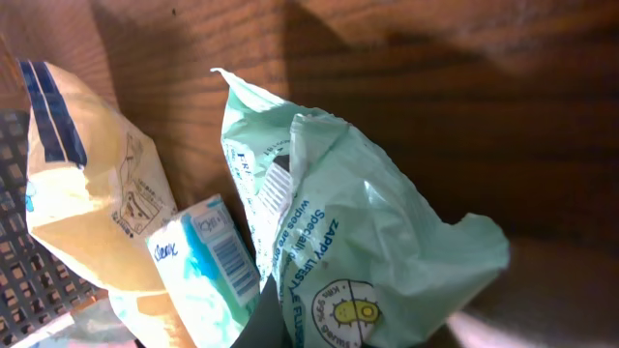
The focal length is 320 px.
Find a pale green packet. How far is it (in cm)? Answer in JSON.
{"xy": [360, 262], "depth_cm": 6.3}
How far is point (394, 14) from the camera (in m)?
0.066
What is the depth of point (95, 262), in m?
0.160
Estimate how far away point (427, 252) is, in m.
0.064
